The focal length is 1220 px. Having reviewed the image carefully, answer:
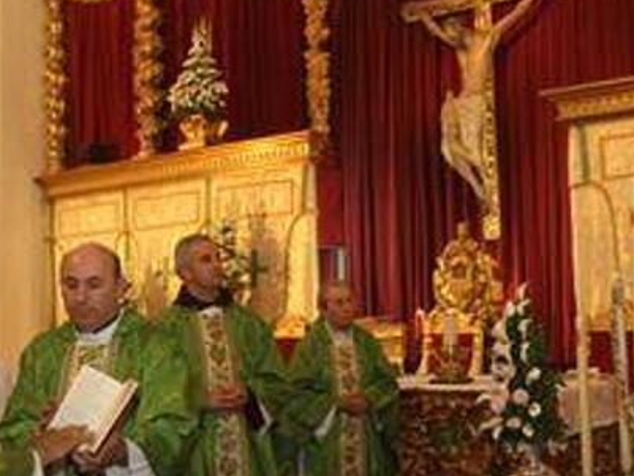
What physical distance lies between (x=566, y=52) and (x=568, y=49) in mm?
25

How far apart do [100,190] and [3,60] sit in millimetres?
1576

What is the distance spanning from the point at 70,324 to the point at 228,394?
139cm

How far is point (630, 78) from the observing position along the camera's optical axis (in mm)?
7918

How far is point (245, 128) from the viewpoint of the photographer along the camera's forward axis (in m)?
10.9

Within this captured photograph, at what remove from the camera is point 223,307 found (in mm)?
6552

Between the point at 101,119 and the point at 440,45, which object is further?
the point at 101,119

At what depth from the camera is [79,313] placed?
476cm

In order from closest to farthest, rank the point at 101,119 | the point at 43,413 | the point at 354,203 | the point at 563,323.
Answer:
the point at 43,413 → the point at 563,323 → the point at 354,203 → the point at 101,119

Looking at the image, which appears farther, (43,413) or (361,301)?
(361,301)

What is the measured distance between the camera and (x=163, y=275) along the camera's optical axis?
11.1 meters

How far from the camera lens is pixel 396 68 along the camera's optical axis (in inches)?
391

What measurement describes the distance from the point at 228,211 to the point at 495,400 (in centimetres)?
673

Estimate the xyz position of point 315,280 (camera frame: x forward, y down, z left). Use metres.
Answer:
(9.93, 0.35, 0.01)

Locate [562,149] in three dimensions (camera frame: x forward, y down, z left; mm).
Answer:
(8728, -640, -1769)

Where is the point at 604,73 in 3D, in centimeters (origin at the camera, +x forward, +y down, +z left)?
(856, -117, -204)

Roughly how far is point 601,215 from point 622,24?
1404 mm

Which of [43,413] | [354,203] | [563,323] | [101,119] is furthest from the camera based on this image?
[101,119]

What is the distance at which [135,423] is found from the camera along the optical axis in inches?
177

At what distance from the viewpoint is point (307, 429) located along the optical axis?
7.18m

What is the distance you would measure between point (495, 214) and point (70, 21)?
5329 mm

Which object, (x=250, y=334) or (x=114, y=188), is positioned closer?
(x=250, y=334)

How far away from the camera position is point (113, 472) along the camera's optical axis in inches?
176
